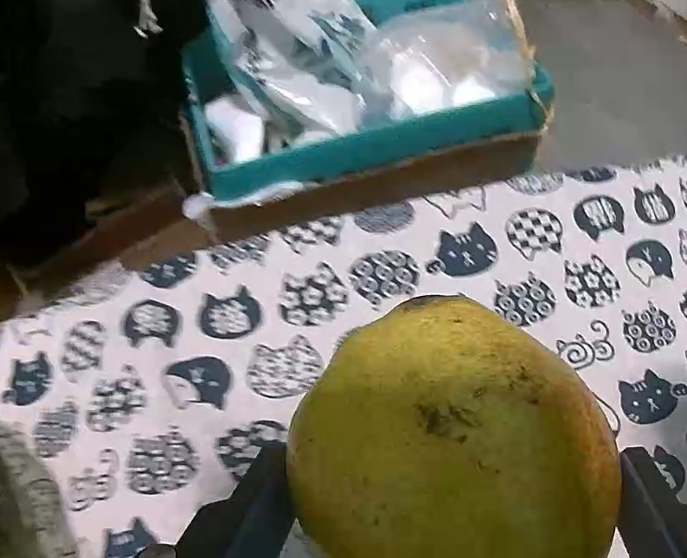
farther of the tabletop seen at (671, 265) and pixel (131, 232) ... pixel (131, 232)
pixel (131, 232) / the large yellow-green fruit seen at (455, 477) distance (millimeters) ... 717
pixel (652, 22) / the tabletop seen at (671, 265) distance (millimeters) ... 1581
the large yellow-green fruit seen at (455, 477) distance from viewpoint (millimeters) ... 82
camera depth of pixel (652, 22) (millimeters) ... 1407
